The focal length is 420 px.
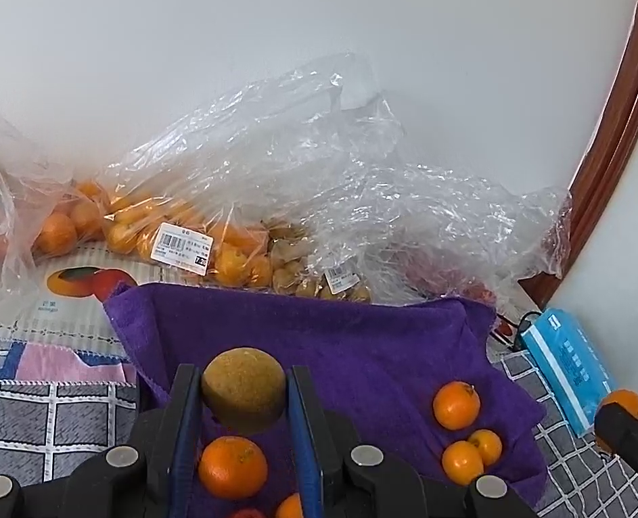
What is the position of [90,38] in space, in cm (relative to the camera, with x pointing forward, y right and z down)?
(31.8, -21.0, -21.9)

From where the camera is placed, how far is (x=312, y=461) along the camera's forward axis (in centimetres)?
7.9

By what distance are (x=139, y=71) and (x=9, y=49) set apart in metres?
0.142

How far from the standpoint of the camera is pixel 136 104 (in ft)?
1.218

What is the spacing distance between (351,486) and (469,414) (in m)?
0.291

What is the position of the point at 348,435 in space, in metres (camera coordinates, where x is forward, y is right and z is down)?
(0.089, 0.008, 0.040)

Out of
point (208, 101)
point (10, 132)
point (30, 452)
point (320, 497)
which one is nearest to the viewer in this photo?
point (320, 497)

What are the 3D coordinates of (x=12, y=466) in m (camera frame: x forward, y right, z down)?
(0.173, -0.175, 0.125)

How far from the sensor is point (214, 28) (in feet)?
1.166

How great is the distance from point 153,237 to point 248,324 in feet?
0.409

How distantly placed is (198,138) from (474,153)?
37.9cm

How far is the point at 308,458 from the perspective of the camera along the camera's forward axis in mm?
81

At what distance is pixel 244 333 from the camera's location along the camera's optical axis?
1.082ft

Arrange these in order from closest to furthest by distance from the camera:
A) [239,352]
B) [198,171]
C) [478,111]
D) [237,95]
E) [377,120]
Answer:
[239,352], [237,95], [198,171], [377,120], [478,111]

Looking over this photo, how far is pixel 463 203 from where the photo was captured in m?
0.361

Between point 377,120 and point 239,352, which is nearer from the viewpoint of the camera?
point 239,352

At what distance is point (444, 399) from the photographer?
0.334 metres

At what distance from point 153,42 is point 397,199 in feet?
0.928

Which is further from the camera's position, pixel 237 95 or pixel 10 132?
pixel 237 95

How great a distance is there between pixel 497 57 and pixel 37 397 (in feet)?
1.986

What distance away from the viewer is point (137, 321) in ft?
0.876

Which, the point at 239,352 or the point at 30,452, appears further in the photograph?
the point at 30,452

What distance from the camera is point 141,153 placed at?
361 millimetres
